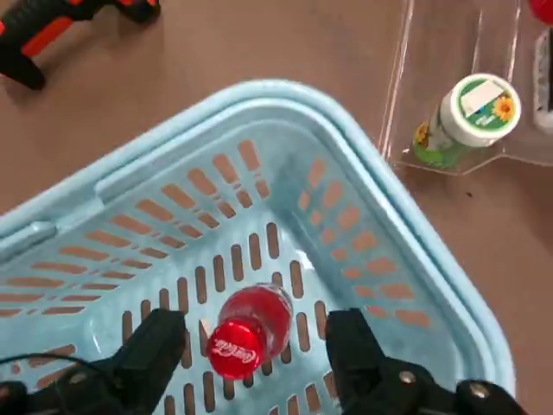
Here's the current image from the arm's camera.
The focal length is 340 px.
Is the basket at <262, 185> down or up from the bottled Coca-Cola at <251, 335> as it appears in the image? Return JSON.
Answer:
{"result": "up"}
To place the basket at <262, 185> at the red cap at <237, 345>, would a person move it down or up in the picture? Return JSON.
Answer:
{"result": "down"}
Does the red cap at <237, 345> measure less than 1cm in width? Return JSON.
Answer:
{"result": false}
So to get the red cap at <237, 345> to the basket at <262, 185>, are we moving it closer to the camera or farther from the camera? Return JSON.
Answer:
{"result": "farther"}
With respect to the camera, is the bottled Coca-Cola at <251, 335> moved farther or closer when it's brought to the basket at <262, 185>? Return JSON.
Answer:
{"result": "farther"}
